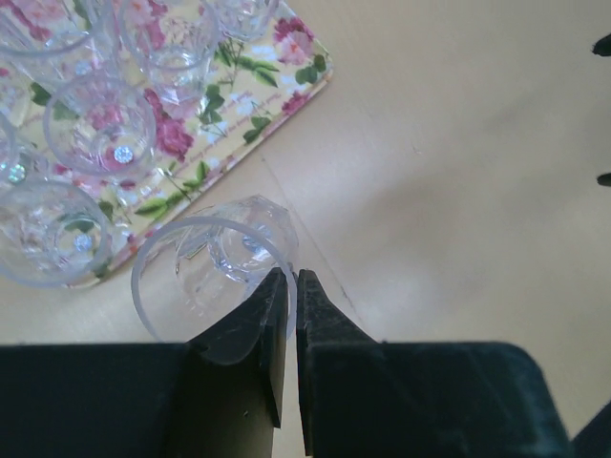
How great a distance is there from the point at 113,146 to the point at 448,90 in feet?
1.069

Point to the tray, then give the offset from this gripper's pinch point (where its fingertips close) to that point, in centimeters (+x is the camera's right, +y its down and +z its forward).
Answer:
[277, 85], offset (-2.2, -15.2, 18.9)

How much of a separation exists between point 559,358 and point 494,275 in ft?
0.377

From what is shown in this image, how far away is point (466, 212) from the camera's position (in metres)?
0.377

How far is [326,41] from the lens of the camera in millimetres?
359

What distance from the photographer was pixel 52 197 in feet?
0.927

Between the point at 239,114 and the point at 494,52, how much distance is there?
11.58 inches

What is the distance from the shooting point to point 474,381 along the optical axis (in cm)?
3.1

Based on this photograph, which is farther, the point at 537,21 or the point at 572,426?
the point at 537,21

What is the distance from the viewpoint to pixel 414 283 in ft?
1.162

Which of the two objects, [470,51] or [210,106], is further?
[470,51]

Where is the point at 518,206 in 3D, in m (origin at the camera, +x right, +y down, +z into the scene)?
(0.224, -0.029, 0.394)

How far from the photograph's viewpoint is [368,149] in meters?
0.358

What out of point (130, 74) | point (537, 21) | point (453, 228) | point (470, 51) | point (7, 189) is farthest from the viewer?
point (537, 21)

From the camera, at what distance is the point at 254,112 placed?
33.0 cm

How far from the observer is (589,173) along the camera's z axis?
0.423 metres

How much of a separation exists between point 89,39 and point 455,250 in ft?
1.231

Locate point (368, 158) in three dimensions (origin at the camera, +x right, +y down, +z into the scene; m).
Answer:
(0.058, -0.072, 0.357)
